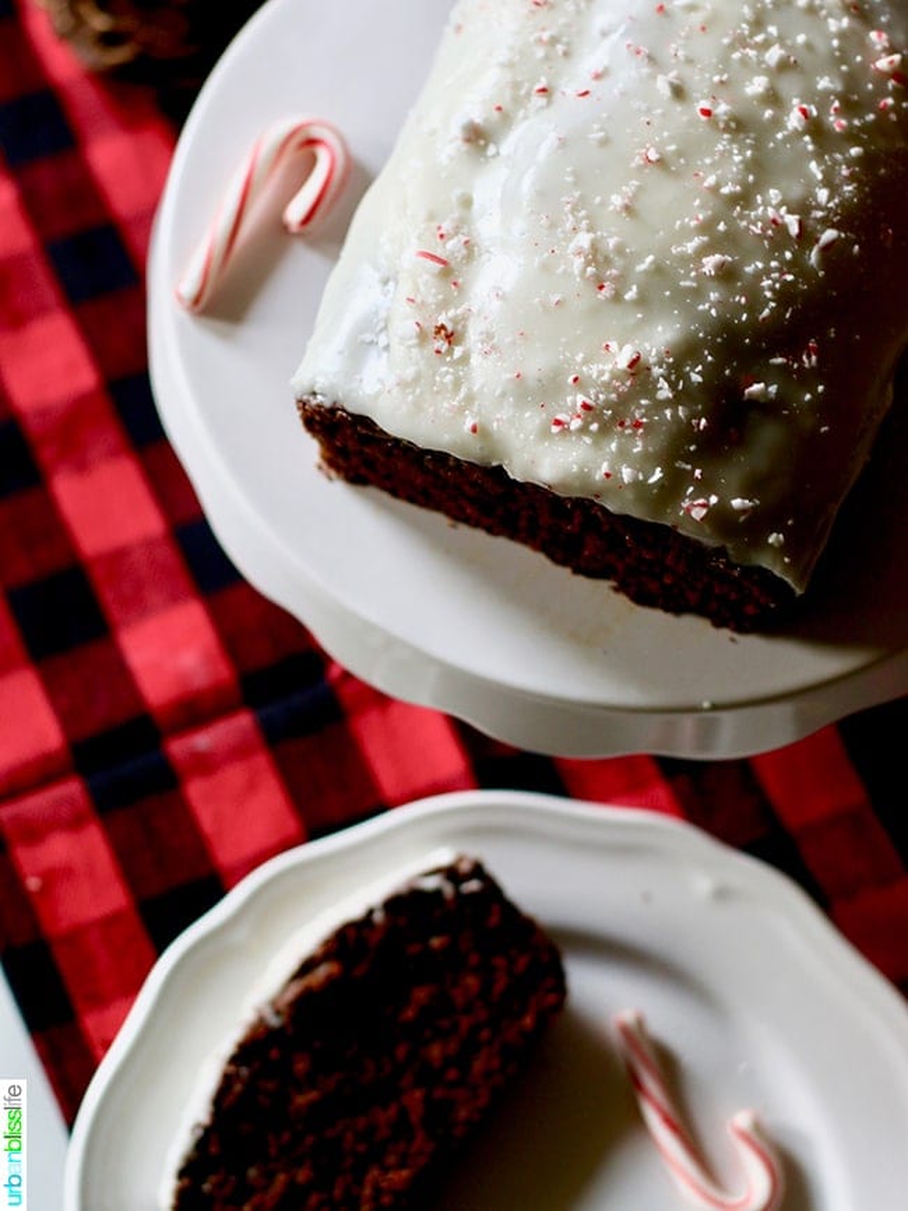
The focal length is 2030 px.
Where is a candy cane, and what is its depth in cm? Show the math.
Location: (253, 189)
Opposite edges: (176, 296), (333, 127)
Size in the image = sqrt((333 - 176)^2 + (296 - 127)^2) = 231 px
Physical size: about 5.3 cm
Distance from the camera = focal length * physical size / size in the image = 2030 * 5.3 / 231 = 46.6 cm
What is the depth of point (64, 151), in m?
0.55
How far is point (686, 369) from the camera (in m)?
0.41
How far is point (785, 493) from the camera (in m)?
0.42
